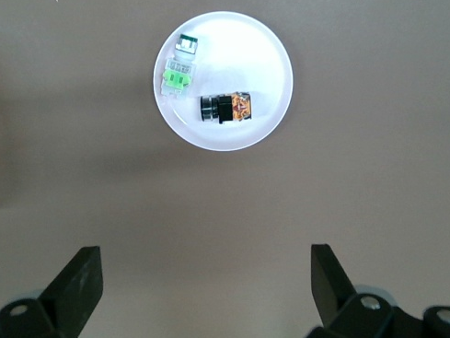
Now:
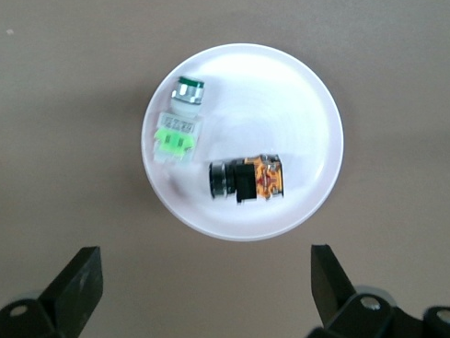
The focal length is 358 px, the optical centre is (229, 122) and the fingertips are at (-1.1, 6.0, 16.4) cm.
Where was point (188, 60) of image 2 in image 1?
[187, 22]
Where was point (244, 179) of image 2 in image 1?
[224, 106]
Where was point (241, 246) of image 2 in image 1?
[220, 155]
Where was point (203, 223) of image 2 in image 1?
[195, 139]
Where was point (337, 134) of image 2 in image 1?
[289, 79]
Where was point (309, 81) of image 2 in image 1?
[271, 40]
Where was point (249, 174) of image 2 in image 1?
[228, 103]
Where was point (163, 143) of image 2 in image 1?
[168, 80]
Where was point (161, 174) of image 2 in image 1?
[166, 103]
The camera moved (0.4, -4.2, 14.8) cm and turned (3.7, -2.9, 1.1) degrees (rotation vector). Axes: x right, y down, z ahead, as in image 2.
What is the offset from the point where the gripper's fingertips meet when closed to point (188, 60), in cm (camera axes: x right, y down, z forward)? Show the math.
In image 1: (187, 22)
Lens distortion: small
With the camera's turn undone = (187, 22) rotated by (-3.7, 2.9, -1.1) degrees = (204, 48)
Shift in x = 204 − 188 = 16 px
Pixels from centre = 204 − 229 = -25 px
Depth = (focal length × move right − pixels from centre × move ahead) ÷ shift = (358 × 0.4 − (-25) × 14.8) ÷ 16 = (143.2 − (-370)) ÷ 16 = 513.2 ÷ 16 = 32.1 cm
Right of the camera = (x − centre x) × depth ÷ focal length = (188 − 229) × 32.1 ÷ 358 = -3.7 cm
Down from the camera = (y − centre y) × depth ÷ focal length = (60 − 122) × 32.1 ÷ 358 = -5.6 cm
From the fingertips = (right, down, depth) − fingertips = (-3.7, -5.6, 32.1) − (-1.1, 6.0, 16.4) = (-2.6, -11.6, 15.7) cm
Is that point where the fingertips would close? no
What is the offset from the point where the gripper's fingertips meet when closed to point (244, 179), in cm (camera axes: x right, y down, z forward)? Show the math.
In image 1: (224, 106)
Lens distortion: small
With the camera's turn undone = (224, 106) rotated by (-3.7, 2.9, -1.1) degrees = (242, 129)
Shift in y = 129 − 179 = -50 px
Pixels from centre = 129 − 122 = 7 px
Depth = (focal length × move down − pixels from centre × move ahead) ÷ shift = (358 × (-4.2) − 7 × 14.8) ÷ (-50) = (-1503.6 − 103.6) ÷ (-50) = -1607.2 ÷ (-50) = 32.1 cm
Right of the camera = (x − centre x) × depth ÷ focal length = (244 − 229) × 32.1 ÷ 358 = 1.3 cm
Down from the camera = (y − centre y) × depth ÷ focal length = (179 − 122) × 32.1 ÷ 358 = 5.1 cm
From the fingertips = (right, down, depth) − fingertips = (1.3, 5.1, 32.1) − (-1.1, 6.0, 16.4) = (2.4, -0.9, 15.7) cm
Is that point where the fingertips would close? no
